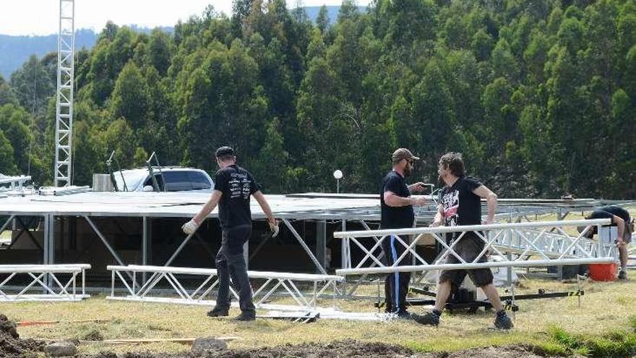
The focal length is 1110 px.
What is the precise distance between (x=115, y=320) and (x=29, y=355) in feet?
7.16

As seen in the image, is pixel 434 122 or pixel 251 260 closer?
pixel 251 260

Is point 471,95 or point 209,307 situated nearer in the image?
point 209,307

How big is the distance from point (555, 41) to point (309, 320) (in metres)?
39.9

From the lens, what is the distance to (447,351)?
913cm

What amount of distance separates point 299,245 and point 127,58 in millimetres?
46362

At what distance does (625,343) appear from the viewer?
9797mm

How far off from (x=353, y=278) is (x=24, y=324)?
627 centimetres

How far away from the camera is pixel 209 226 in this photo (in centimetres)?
2031

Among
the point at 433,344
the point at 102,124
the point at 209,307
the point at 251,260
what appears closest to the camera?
the point at 433,344

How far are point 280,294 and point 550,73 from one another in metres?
34.6

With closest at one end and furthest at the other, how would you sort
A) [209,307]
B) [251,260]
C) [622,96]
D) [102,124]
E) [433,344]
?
[433,344], [209,307], [251,260], [622,96], [102,124]

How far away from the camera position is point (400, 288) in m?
11.1

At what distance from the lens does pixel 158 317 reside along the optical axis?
11594 millimetres

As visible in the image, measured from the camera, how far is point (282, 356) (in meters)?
8.85

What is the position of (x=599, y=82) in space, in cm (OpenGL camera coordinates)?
(1135, 388, -4469)

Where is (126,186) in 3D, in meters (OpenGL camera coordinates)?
(-3.99, -0.15, -23.08)

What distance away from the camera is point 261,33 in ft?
184

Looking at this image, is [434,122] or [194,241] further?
[434,122]

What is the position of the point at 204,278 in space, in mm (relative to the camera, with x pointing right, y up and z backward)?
(-1759, -1541, -17125)

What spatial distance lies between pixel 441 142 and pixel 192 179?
944 inches

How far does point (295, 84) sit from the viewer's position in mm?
53250

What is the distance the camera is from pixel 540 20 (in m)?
53.4
